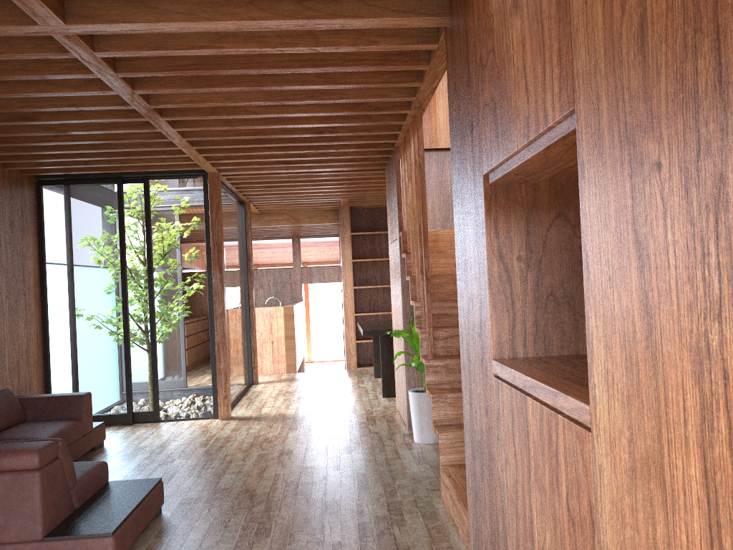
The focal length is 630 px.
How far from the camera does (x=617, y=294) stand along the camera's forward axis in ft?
3.93

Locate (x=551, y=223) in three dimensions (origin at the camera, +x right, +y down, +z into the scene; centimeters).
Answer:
(61, -19, 223)

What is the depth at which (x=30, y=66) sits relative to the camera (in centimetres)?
311

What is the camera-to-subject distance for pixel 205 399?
760 cm

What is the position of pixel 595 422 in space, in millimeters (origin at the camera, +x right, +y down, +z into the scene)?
(458, 302, 1331)

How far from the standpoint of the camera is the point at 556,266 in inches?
87.6

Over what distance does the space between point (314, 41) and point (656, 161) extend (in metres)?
2.22

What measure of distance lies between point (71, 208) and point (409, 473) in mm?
4007

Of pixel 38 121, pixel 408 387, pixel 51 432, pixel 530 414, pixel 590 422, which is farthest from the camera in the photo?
pixel 408 387

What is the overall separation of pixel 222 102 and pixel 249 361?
473 cm

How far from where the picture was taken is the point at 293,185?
701 cm

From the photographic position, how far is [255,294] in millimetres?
11285

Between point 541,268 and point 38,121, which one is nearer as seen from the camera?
point 541,268

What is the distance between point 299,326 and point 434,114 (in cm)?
393

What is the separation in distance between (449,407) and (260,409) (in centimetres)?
308

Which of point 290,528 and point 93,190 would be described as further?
point 93,190

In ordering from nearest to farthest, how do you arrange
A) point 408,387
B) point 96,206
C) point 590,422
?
point 590,422 → point 408,387 → point 96,206

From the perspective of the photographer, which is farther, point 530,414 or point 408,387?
point 408,387

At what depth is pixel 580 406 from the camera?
1.41 meters

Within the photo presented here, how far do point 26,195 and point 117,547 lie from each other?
13.1 feet

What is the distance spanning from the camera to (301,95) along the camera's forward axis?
375cm

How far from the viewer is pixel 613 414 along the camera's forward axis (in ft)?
4.08

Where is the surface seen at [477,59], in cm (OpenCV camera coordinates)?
(35, -76, 222)
